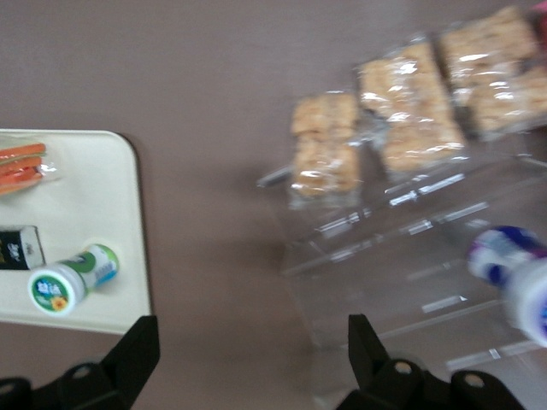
The range from the camera to the tray located at (94,205) is 0.408 m.
The blue-lidded bottle located at (504,256) has a depth from the camera of 0.226 m.
In camera coordinates, the surface at (529,218) has a depth of 0.337 m.
